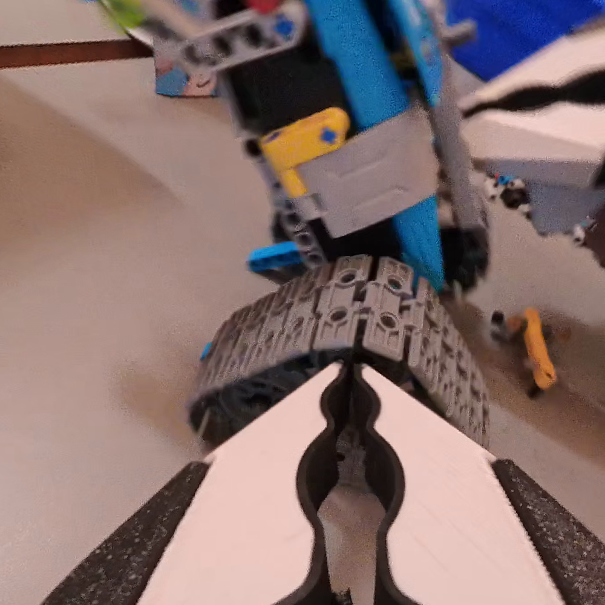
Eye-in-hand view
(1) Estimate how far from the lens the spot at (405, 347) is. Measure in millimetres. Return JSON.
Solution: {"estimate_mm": 137}
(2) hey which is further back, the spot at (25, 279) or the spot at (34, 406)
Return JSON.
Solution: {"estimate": "spot at (25, 279)"}
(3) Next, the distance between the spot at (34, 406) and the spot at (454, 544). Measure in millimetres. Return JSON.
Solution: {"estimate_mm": 168}
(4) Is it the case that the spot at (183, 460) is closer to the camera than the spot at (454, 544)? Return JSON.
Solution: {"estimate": false}
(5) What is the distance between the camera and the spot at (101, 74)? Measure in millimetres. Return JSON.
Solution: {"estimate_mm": 350}
